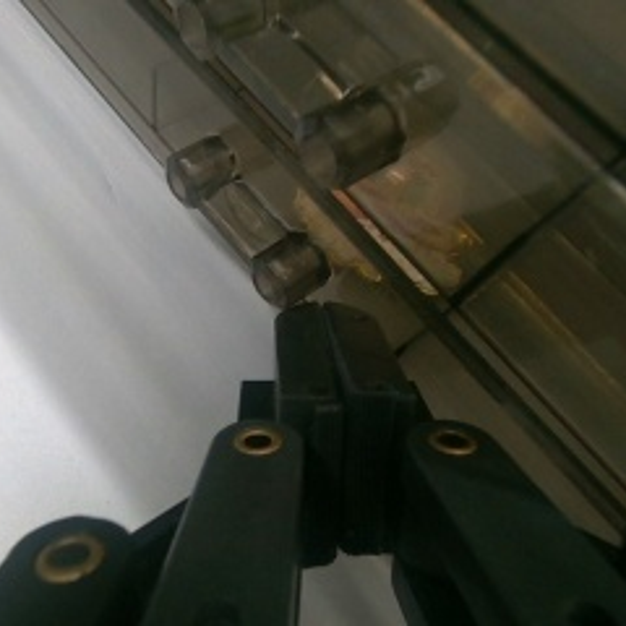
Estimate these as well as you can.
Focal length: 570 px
the small round drawer knob at column 290, row 269 breadth (cm):
1.2
depth to the small round drawer knob at column 290, row 269 (cm):
8.8
